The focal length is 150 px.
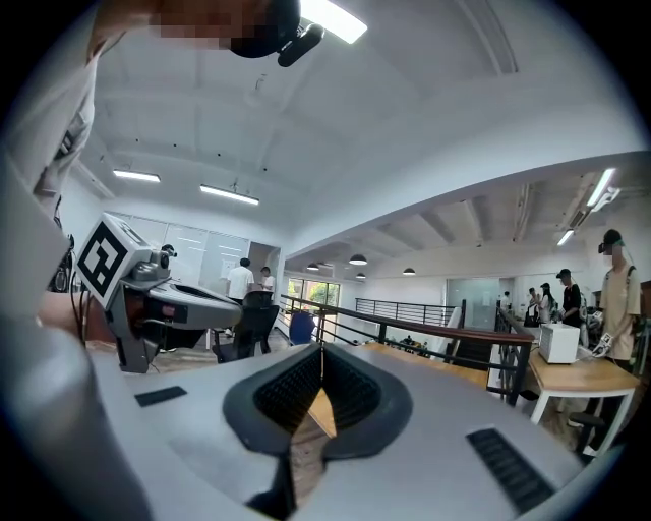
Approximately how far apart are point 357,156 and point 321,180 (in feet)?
3.68

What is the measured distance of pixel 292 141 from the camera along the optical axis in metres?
2.30

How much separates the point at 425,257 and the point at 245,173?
695.9 cm

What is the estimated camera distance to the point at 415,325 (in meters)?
1.22

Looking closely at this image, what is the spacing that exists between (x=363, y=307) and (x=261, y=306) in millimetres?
7408

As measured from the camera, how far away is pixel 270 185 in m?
3.38

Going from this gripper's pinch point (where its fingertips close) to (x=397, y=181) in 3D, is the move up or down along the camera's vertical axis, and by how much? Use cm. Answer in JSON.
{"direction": "up", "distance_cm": 104.3}

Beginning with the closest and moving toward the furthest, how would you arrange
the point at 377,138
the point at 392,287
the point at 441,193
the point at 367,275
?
the point at 441,193 < the point at 377,138 < the point at 392,287 < the point at 367,275

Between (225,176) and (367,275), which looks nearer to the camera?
(225,176)

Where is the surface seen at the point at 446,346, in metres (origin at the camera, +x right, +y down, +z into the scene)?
(3.462, 2.251, 3.381)

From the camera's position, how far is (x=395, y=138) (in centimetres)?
163.8

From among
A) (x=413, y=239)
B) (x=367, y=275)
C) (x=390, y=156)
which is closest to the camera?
(x=390, y=156)

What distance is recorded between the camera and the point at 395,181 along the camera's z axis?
1.58 meters

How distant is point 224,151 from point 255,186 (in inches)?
45.15

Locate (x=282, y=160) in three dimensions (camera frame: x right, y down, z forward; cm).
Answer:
(-84.6, -218.6, 272.7)

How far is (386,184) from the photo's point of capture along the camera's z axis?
169.1 cm

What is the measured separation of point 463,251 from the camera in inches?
180.03

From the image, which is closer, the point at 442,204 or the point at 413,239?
the point at 442,204

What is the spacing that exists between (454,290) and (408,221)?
3592 mm

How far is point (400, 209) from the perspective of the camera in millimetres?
1479

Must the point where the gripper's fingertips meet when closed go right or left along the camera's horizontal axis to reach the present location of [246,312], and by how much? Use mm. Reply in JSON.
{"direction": "left", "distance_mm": 671}

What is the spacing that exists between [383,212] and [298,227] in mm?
2749

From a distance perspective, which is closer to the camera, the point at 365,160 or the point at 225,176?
the point at 365,160

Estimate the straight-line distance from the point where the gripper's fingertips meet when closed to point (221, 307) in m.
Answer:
0.11

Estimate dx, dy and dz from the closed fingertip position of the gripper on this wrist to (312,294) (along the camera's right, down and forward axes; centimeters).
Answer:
(-50.6, 126.5, 711.3)

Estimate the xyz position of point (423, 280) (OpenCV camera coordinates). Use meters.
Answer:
(4.258, 0.572, 5.865)

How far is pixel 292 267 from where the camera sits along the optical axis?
22.129 ft
